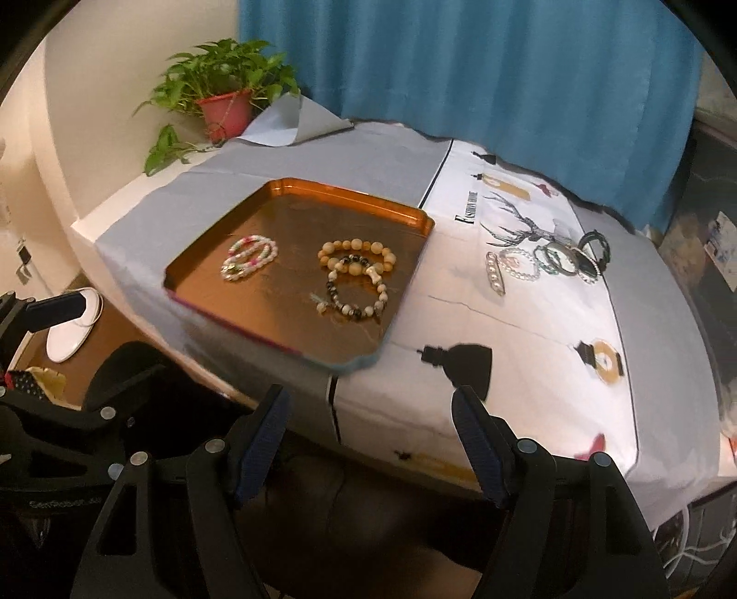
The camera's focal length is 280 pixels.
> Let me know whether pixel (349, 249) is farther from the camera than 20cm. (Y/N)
Y
